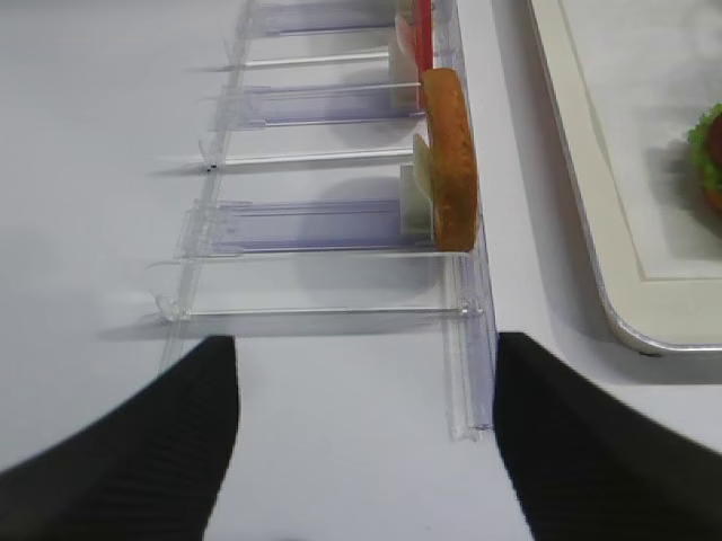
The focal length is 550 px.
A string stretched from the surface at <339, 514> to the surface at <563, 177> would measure two hundred sixty-six millimetres.
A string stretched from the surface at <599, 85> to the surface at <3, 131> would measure four hundred ninety millimetres.
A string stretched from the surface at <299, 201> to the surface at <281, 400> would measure one hundred forty-seven millimetres.
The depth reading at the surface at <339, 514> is two hundred eighty-seven millimetres.
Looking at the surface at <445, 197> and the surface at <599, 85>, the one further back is the surface at <599, 85>.
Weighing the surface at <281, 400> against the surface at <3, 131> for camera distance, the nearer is the surface at <281, 400>.
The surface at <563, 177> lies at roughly three hundred ninety-six millimetres from the camera.
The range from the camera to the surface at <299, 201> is four hundred three millimetres.
